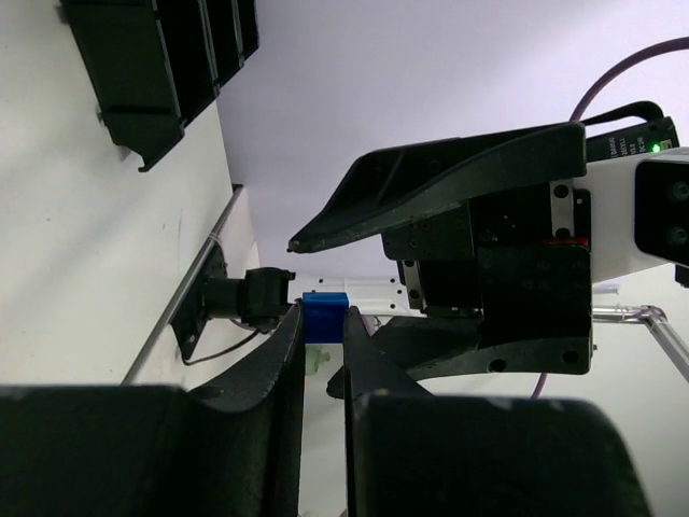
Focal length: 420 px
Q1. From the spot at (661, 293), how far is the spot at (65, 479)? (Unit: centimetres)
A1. about 120.6 cm

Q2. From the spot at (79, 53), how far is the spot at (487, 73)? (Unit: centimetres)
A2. about 59.8 cm

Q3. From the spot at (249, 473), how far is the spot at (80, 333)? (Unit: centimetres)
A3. about 39.3 cm

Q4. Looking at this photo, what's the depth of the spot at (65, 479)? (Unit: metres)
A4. about 0.030 m

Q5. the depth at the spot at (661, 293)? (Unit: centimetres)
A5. about 96.6 cm

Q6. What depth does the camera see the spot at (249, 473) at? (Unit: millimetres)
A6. about 61 mm

